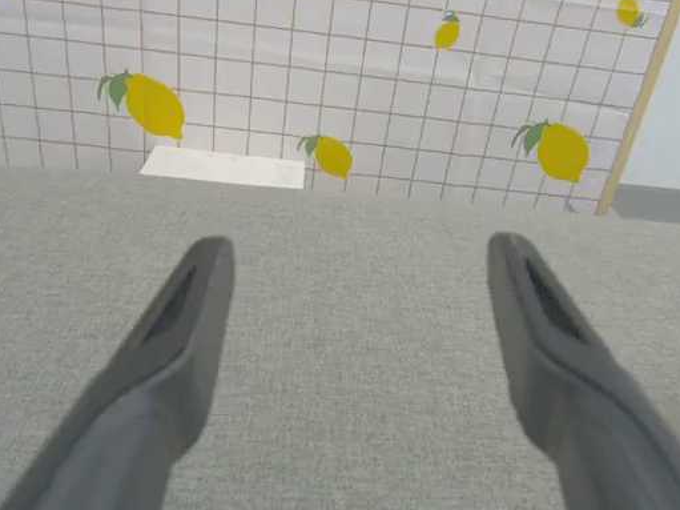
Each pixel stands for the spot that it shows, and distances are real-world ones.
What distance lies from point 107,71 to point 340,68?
12.56 inches

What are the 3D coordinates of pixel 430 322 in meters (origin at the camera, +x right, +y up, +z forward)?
(0.044, -0.032, 0.323)

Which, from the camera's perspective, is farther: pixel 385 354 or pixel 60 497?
pixel 385 354

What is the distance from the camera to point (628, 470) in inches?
2.85

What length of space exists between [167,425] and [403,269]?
28.2cm

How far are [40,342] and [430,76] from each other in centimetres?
71.2

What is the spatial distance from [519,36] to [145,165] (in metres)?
0.543

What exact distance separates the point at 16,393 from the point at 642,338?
11.47 inches

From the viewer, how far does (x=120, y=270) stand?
0.333 meters

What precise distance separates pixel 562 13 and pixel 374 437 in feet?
2.467

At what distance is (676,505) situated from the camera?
0.068 metres

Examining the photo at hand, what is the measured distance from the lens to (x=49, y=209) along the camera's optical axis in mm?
381

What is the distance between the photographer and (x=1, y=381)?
0.265 m

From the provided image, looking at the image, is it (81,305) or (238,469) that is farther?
(81,305)

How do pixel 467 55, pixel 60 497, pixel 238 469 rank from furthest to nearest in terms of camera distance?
pixel 467 55
pixel 238 469
pixel 60 497

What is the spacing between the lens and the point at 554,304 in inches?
3.79

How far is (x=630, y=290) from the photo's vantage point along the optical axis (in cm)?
37.0

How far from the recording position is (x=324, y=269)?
0.351m

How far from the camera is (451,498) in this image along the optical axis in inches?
9.48

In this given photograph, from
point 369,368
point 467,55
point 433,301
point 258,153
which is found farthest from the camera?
point 258,153

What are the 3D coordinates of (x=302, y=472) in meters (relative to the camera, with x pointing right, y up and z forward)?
(-0.014, -0.079, 0.243)

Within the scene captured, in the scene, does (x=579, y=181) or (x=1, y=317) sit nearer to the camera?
(x=1, y=317)

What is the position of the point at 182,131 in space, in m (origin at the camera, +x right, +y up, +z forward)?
(-0.227, 0.181, 0.924)
